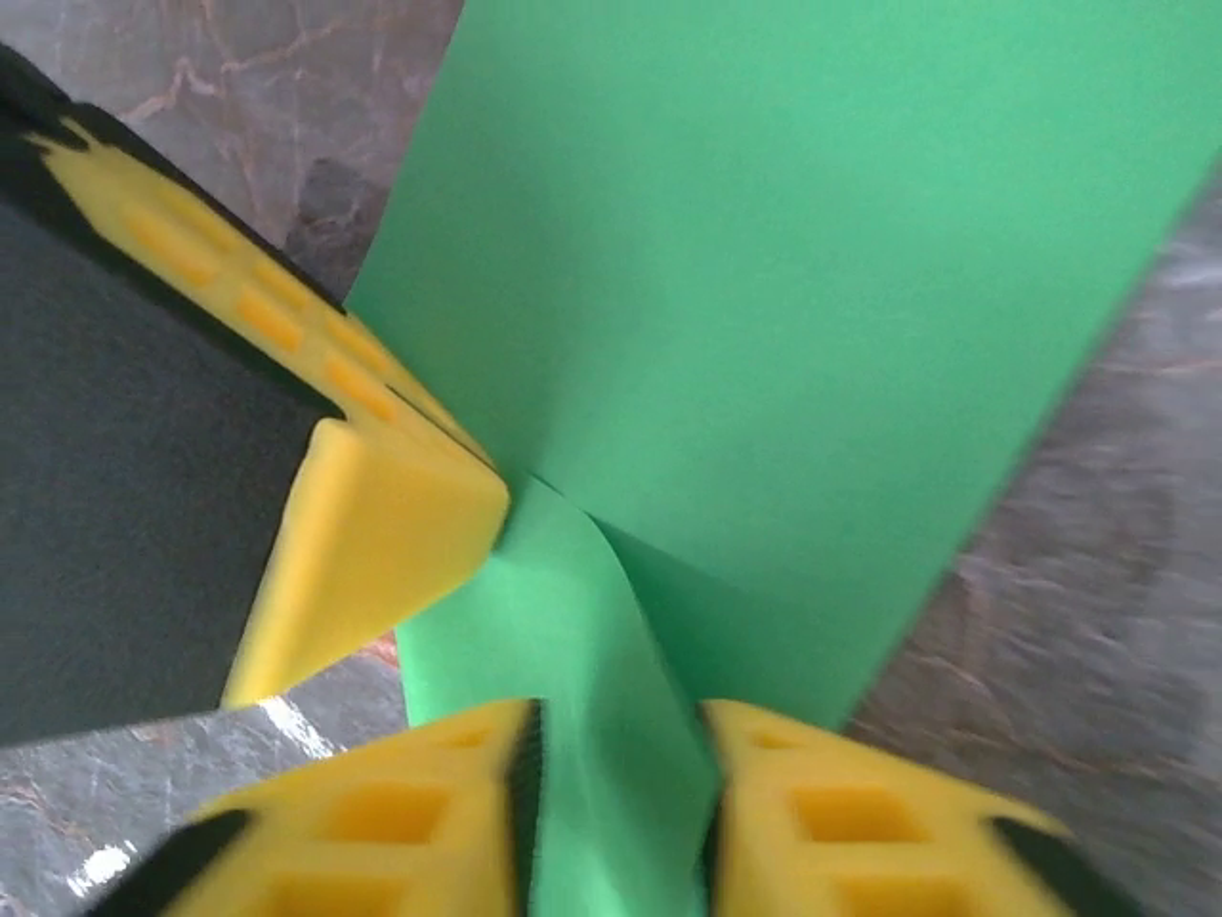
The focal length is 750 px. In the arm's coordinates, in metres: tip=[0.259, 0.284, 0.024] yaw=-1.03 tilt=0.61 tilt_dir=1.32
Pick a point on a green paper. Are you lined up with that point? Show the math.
Green paper: pixel (548, 625)
Going straight down, the gripper lands at: (621, 733)
Error right in the picture ≈ -0.015 m
Error up in the picture ≈ 0.010 m
Picture right, in the arm's axes = (cos(yaw), sin(yaw)) = (cos(-1.03), sin(-1.03)) = (0.515, -0.857)
Picture up, in the arm's axes = (-sin(yaw), cos(yaw)) = (0.857, 0.515)
Move = error right · picture right + error up · picture up = -0.015 · (0.515, -0.857) + 0.010 · (0.857, 0.515) = (0.001, 0.018) m
Target = tip + move = (0.259, 0.284) + (0.001, 0.018) = (0.260, 0.302) m
Length of the move = √(0.001² + 0.018²) = 0.018 m
Lined up (within 0.02 m)? 0.018 < 0.02, so yes
